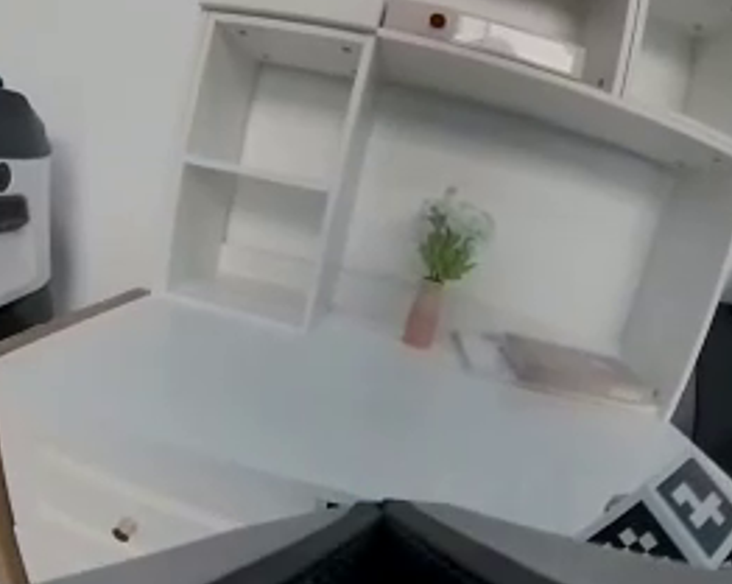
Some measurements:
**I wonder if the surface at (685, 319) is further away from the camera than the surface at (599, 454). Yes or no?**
Yes.

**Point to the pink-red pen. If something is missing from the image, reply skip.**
skip

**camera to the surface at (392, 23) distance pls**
Maybe 607mm.

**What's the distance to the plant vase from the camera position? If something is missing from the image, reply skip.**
I'd estimate 801mm.

